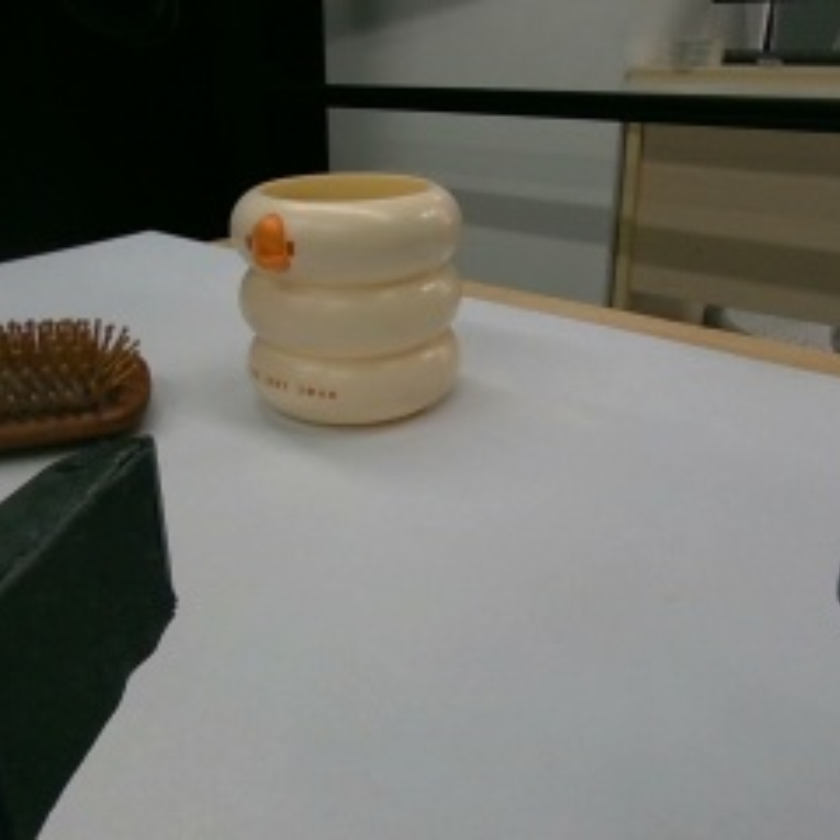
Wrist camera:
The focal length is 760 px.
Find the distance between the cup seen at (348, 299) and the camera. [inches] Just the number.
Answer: 12.6
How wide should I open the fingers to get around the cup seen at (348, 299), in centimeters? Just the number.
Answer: 9.9
